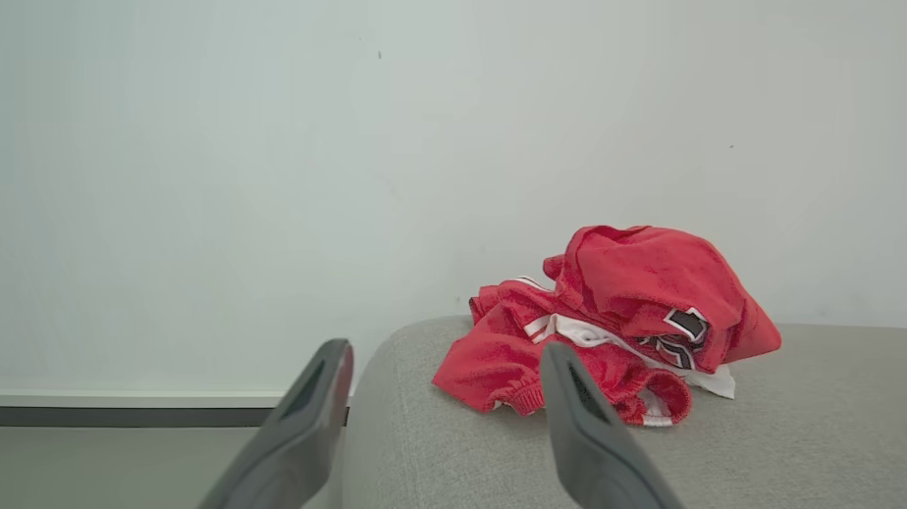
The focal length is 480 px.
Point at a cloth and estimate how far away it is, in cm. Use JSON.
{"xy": [656, 314], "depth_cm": 31.6}
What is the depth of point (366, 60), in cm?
60.5
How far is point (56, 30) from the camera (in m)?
0.53
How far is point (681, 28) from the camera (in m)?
0.65
